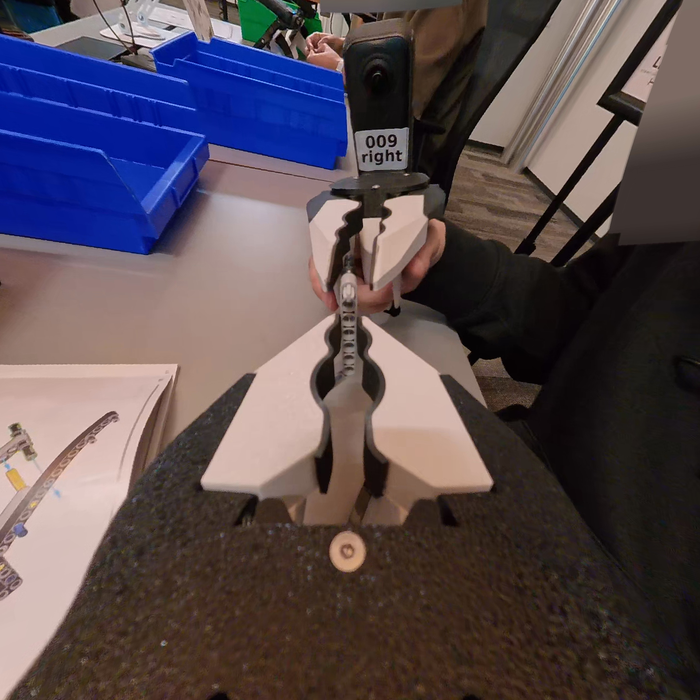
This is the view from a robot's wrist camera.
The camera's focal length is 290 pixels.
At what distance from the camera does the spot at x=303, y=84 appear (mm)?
About 584 mm.
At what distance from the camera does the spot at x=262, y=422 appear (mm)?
About 80 mm.
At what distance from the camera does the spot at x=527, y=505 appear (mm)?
About 61 mm.
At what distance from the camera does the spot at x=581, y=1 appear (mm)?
About 2522 mm.
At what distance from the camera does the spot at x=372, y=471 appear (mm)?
About 75 mm.
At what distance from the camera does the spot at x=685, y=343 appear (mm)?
About 193 mm.
